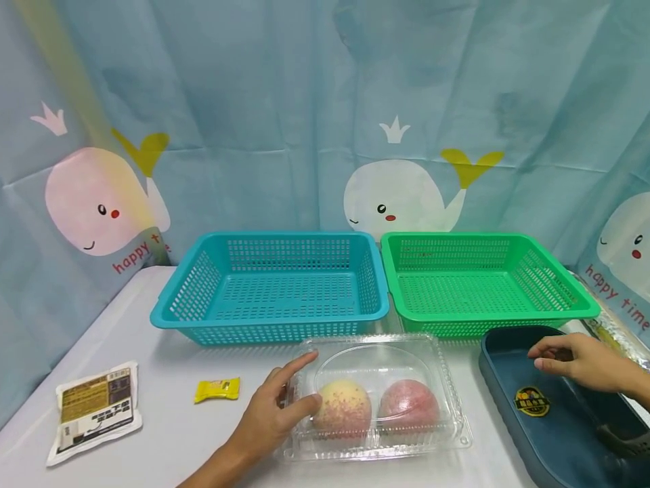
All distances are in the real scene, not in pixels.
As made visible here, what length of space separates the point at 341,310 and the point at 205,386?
256mm

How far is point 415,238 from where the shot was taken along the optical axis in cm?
66.6

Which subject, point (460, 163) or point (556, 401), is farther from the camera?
point (460, 163)

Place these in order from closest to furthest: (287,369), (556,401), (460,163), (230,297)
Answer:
(287,369)
(556,401)
(460,163)
(230,297)

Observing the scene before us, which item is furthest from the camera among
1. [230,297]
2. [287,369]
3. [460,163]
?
[230,297]

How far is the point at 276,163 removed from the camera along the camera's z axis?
1.976 feet

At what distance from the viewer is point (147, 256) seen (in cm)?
76.0

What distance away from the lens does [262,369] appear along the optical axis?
0.524 metres

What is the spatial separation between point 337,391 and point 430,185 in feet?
1.435

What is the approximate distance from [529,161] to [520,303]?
31.9 centimetres

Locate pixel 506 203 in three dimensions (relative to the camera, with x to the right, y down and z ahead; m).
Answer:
(0.389, -0.096, 0.631)

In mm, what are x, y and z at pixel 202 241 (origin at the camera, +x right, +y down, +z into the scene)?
(-230, -6, 639)

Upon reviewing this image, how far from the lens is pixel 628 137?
0.515m

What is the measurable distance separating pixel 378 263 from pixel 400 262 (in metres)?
0.145

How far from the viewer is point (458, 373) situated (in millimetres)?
504

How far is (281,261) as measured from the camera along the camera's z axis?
2.327ft

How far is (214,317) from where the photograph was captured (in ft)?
2.005

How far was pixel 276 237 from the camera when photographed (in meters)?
0.669

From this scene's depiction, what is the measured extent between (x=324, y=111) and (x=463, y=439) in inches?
22.01

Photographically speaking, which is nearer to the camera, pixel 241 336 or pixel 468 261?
pixel 241 336

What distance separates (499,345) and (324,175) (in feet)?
1.712

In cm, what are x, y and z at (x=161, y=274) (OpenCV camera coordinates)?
(-34.3, 7.2, 72.4)

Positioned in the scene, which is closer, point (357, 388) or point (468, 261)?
point (357, 388)
